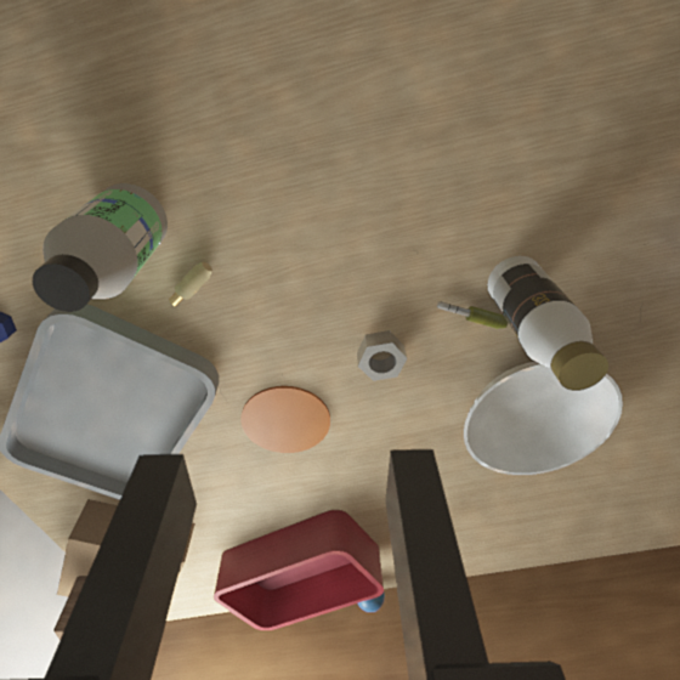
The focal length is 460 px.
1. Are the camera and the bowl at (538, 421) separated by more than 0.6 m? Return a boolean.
false
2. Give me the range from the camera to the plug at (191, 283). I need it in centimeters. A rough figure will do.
Relative to the camera, the plug at (191, 283) sits at a depth of 36 cm.
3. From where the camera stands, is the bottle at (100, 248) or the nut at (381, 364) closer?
In the depth comparison of the bottle at (100, 248) and the nut at (381, 364), the closer one is the bottle.
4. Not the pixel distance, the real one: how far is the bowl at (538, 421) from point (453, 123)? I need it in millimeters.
The distance from the bowl at (538, 421) to point (453, 123) is 312 mm.
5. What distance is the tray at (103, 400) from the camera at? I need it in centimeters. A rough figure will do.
Seen from the camera, the tray at (103, 400) lies at a depth of 45 cm.
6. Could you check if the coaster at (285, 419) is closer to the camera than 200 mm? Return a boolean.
false
